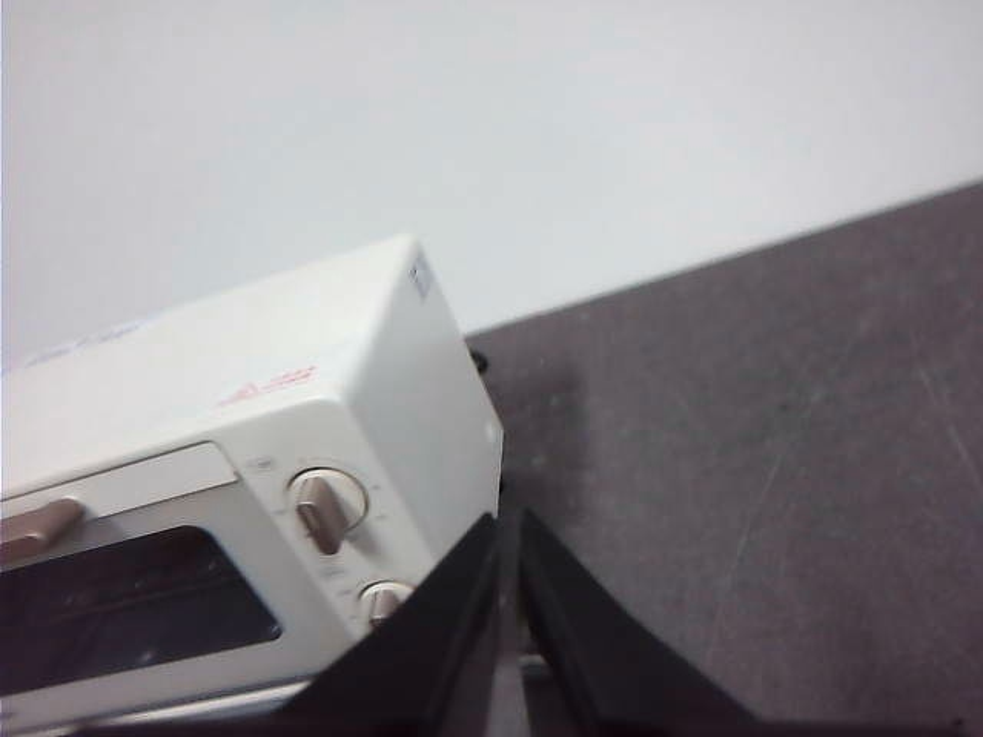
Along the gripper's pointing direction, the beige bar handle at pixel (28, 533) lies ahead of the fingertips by 15.0 centimeters.
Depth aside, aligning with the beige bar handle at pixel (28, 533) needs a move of 20.6 centimeters left and 10.4 centimeters down.
